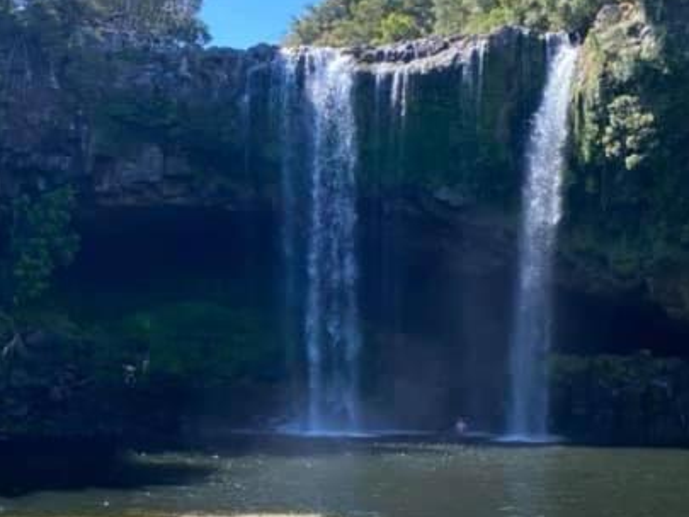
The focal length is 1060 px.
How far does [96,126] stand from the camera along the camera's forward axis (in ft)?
169

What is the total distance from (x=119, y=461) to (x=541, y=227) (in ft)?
70.6

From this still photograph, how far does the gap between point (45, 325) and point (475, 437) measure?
21.1 metres

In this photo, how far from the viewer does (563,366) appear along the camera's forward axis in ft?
160

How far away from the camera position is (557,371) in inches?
1918

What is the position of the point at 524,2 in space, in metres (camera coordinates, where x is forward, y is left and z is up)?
(55.76, -9.07, 12.79)

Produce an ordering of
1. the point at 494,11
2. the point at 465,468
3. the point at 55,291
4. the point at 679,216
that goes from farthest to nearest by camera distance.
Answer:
the point at 494,11 → the point at 55,291 → the point at 679,216 → the point at 465,468

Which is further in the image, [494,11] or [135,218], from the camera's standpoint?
[494,11]

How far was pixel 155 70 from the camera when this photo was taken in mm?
52554

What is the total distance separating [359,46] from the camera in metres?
52.6

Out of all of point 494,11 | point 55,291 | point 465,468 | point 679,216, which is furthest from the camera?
point 494,11

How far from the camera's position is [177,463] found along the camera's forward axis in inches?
1470

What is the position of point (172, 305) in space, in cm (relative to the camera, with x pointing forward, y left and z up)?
(5475, 892, -247)

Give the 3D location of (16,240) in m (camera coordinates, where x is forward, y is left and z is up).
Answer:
(50.23, 15.58, 0.80)

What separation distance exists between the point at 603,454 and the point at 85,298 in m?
27.9

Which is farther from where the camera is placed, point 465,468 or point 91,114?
point 91,114

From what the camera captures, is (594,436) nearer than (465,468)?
No

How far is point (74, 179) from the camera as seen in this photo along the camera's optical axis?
5176 cm

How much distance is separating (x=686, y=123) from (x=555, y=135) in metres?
5.95

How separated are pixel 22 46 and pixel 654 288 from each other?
3188 centimetres

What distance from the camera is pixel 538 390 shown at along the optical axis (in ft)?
160

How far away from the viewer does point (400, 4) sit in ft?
270

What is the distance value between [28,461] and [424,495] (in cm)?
1649
